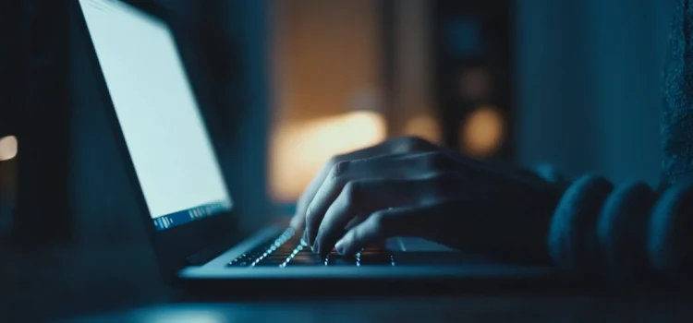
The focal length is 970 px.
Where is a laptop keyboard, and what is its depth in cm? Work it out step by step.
Pixel: (307, 257)
Edges: (233, 259), (394, 257)
Size in the image = √((394 − 233)² + (259 − 257)²) = 161 px
True size ≈ 11.3 cm
Depth = focal length × true size / size in the image = 970 × 11.3 / 161 = 68.1 cm
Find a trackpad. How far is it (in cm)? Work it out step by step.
Pixel: (431, 253)
Edges: (385, 245), (498, 263)
Size in the image = √((498 − 385)² + (263 − 245)²) = 114 px
True size ≈ 8.1 cm
Depth = focal length × true size / size in the image = 970 × 8.1 / 114 = 68.9 cm
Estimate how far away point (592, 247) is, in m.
0.59
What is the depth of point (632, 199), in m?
0.59
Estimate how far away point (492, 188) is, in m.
0.64
